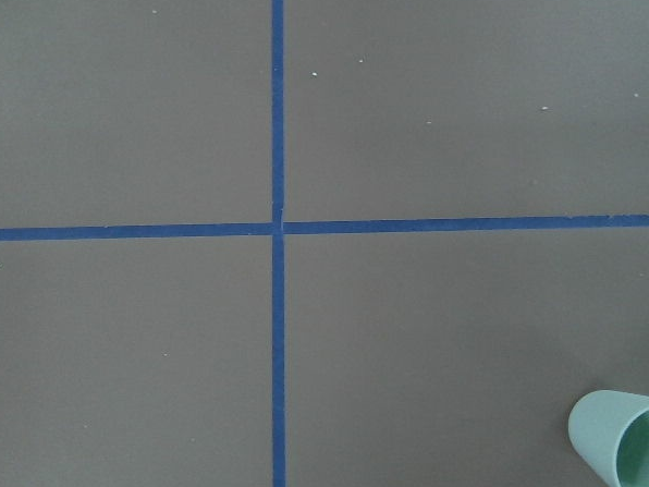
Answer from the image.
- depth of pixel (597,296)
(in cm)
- Approximately 40.0 centimeters.
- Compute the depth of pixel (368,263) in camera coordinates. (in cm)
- 40.1 centimeters, roughly.
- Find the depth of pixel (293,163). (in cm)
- About 40.7 centimeters from the camera.
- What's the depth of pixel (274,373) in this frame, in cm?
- It's roughly 39.3 centimeters from the lens.
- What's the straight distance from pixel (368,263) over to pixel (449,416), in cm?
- 13.3 centimeters or so.
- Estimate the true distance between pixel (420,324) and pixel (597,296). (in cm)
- approx 14.0 centimeters
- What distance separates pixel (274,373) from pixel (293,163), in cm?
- Somewhere around 16.6 centimeters.
